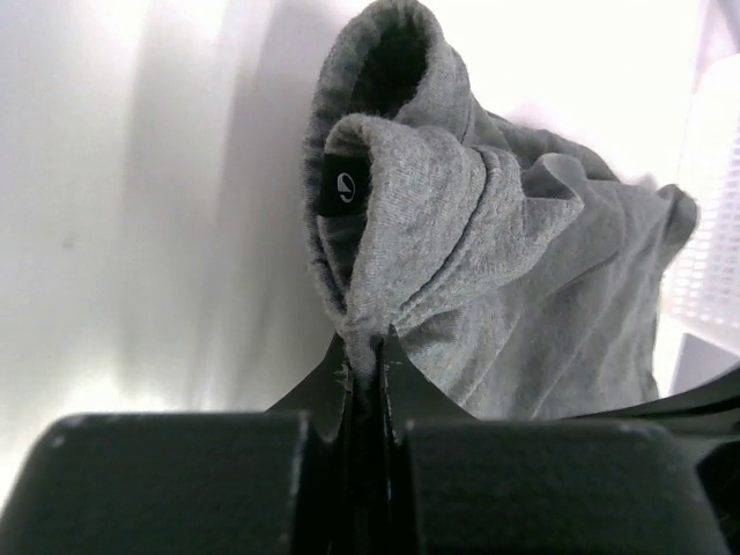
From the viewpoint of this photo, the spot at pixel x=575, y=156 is 30.5cm away.
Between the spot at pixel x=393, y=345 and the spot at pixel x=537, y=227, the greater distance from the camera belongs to the spot at pixel x=537, y=227.
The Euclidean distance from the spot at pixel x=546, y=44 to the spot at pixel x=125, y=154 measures 25.0cm.
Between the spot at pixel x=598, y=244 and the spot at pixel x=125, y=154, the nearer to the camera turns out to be the spot at pixel x=125, y=154.
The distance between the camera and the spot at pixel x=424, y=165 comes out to 11.3cm.
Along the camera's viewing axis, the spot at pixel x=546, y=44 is 27.2cm out.
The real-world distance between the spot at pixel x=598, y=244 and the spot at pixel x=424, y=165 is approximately 23.5cm.
